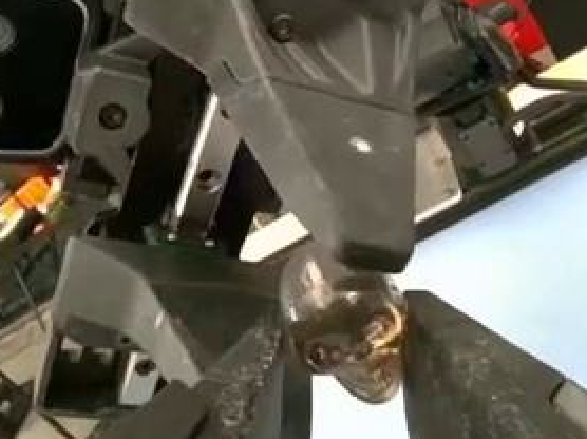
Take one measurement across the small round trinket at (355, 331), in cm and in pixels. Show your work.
True span ≈ 1.8 cm
Edge pixels: (284, 307), (401, 348)
Apparent span = sqrt((401 - 284)^2 + (348 - 307)^2) = 124 px
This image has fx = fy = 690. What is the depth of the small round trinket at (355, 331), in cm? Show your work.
Distance from the camera = focal length * true span / apparent span = 690 * 1.8 / 124 = 10.0 cm
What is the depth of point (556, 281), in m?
0.398
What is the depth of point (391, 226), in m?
0.093
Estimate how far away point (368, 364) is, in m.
0.096
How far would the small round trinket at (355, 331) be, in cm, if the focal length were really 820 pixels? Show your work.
Distance from the camera = focal length * true span / apparent span = 820 * 1.8 / 124 = 11.9 cm
